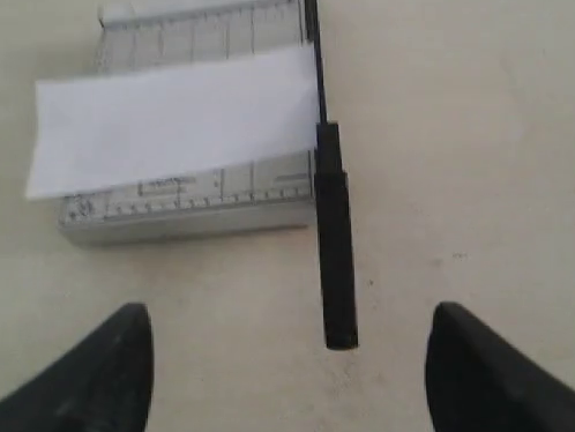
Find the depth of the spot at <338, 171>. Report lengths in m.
0.337
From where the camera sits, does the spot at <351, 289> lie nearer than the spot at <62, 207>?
yes
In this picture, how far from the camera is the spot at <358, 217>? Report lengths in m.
0.396
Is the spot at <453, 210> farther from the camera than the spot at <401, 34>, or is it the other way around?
spot at <401, 34>
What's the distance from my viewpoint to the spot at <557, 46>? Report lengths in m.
0.442
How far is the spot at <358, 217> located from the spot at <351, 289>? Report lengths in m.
0.103
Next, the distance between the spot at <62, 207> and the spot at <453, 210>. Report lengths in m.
0.267
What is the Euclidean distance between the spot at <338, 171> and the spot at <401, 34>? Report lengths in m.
0.201
